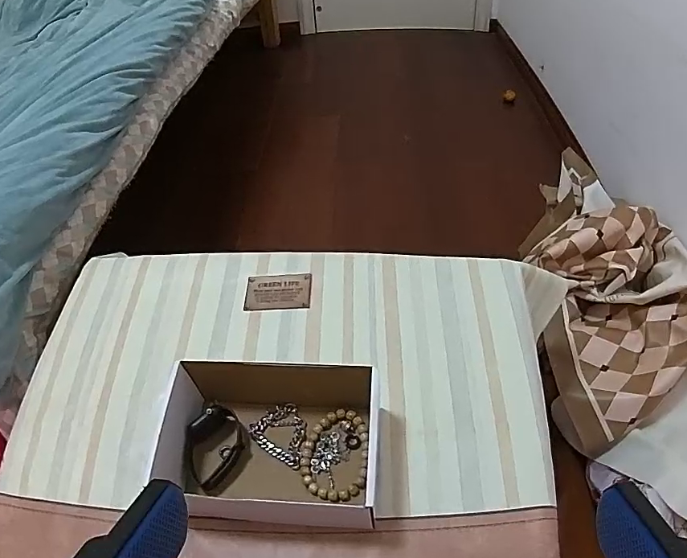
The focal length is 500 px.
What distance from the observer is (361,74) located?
6.342 feet

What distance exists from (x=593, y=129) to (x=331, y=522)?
1.326 metres

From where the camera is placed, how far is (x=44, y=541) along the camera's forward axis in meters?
0.375

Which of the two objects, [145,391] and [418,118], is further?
[418,118]

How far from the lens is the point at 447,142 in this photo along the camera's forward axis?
5.046ft

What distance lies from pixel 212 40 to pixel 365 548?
4.430 feet

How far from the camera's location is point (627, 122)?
104.8 cm

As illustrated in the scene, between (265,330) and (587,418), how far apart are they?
1.790ft

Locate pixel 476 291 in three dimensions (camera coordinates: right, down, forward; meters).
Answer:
(0.147, 0.012, 0.537)

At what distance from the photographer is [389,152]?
1.520 meters

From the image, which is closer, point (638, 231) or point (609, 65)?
point (638, 231)

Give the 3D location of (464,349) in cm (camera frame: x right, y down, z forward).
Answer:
(12.3, 7.0, 48.8)

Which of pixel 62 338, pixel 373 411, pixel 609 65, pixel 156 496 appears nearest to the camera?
pixel 156 496

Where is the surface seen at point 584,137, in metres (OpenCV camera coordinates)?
(0.715, -0.450, 1.340)

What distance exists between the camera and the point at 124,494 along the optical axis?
0.409m

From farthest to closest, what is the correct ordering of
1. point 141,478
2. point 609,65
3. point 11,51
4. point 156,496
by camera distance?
point 11,51
point 609,65
point 141,478
point 156,496

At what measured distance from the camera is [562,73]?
145.7cm

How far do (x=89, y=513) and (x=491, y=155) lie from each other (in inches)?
56.48

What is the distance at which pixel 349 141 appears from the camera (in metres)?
1.575

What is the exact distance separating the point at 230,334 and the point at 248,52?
2.084m

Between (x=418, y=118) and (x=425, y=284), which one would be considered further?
(x=418, y=118)

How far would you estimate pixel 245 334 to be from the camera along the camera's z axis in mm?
523

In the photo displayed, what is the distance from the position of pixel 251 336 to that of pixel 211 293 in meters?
0.085
